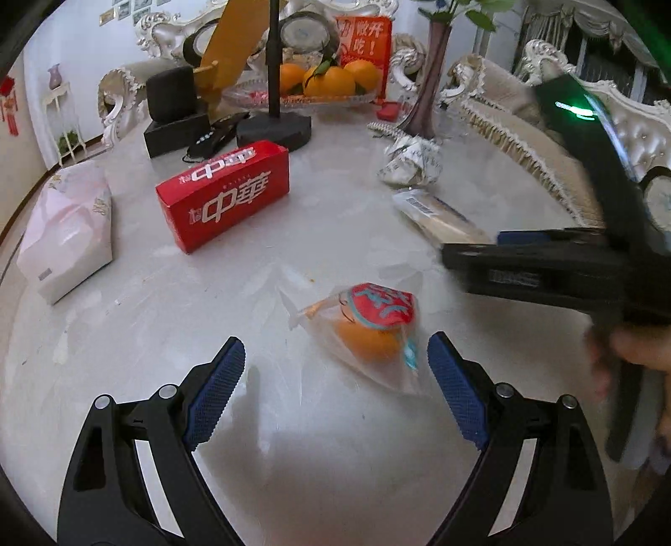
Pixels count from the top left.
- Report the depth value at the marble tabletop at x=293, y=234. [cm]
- Around 19 centimeters
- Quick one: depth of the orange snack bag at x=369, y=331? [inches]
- Around 4 inches
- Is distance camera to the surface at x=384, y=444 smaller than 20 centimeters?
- Yes
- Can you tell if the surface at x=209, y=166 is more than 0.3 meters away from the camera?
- No
